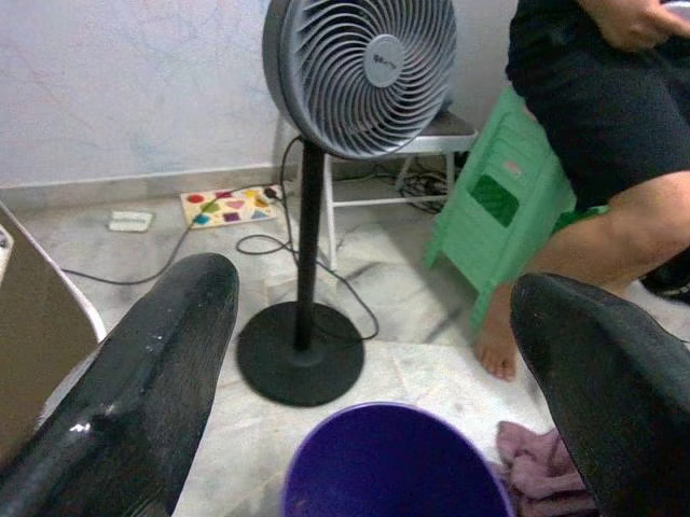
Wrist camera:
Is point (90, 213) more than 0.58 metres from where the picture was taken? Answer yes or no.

Yes.

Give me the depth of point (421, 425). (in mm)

Measured from the camera, point (421, 425) is 594 millimetres away.

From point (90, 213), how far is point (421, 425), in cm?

The segment joining point (90, 213) and point (421, 425) has a length of 110.7 centimetres.

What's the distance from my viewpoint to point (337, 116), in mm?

The range from the camera to point (337, 116) is 554 millimetres.

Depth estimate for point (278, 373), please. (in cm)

The camera is separated from point (278, 373) by 91.2 centimetres.

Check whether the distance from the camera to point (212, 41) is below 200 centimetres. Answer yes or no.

Yes.

